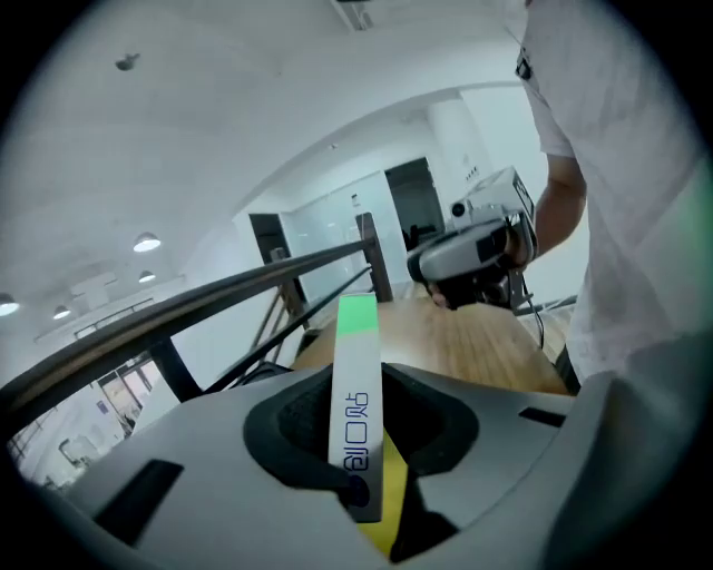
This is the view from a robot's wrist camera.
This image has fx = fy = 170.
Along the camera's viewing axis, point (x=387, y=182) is 3.8 m out.
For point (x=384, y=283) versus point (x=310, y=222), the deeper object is point (x=310, y=222).
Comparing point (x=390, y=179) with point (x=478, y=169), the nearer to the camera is point (x=478, y=169).
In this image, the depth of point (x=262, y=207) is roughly 4.1 m.
